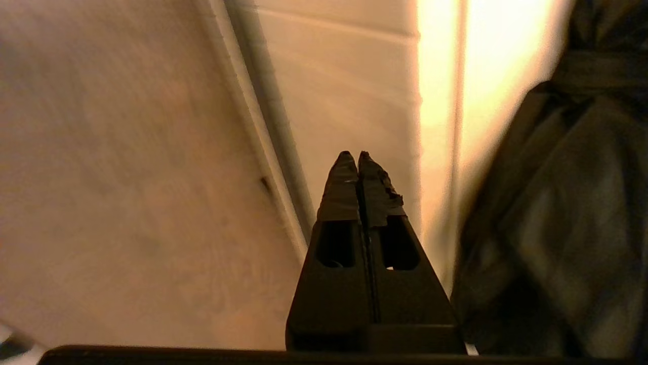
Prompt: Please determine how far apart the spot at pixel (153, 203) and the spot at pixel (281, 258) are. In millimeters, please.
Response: 298 millimeters

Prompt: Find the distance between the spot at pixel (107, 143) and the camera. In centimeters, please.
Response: 43.8 centimeters

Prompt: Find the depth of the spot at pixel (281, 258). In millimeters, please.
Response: 713 millimeters

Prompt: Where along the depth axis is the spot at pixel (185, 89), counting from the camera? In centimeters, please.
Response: 45.5 centimeters

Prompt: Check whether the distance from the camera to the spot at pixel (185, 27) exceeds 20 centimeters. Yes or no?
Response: Yes

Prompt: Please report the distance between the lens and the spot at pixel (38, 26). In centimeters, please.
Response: 35.0 centimeters

